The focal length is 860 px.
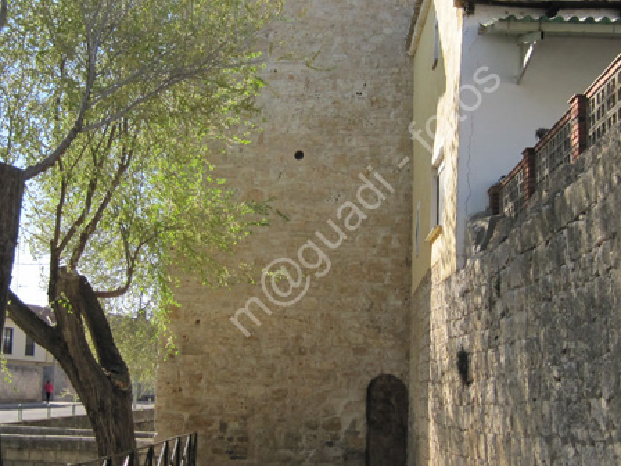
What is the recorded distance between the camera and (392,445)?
1655 cm

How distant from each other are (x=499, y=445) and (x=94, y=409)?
19.5ft

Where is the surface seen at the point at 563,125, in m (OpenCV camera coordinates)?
(2.11, -0.90, 7.01)

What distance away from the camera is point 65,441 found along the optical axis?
14.6 metres

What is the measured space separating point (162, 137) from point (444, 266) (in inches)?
160

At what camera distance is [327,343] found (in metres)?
16.4

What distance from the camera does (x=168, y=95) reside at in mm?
10826

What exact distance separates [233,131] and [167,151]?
5809mm

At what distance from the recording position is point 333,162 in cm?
1712

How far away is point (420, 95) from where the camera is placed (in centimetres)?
1568

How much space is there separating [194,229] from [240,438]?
17.5 feet

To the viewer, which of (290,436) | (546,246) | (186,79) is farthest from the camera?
(290,436)

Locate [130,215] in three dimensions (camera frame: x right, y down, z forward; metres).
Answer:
(-2.43, -0.24, 11.82)

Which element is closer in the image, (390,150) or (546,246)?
(546,246)

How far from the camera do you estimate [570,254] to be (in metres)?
5.72

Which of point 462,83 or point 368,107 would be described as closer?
point 462,83

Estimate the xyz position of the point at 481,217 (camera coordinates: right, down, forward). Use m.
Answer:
(2.01, -0.19, 9.97)

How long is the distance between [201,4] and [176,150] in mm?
2087

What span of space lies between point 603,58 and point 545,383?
5.70 m

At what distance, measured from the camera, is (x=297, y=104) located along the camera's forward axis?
17480mm

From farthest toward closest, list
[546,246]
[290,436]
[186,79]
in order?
[290,436] → [186,79] → [546,246]

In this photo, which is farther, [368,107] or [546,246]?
[368,107]

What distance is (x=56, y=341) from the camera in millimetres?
11168
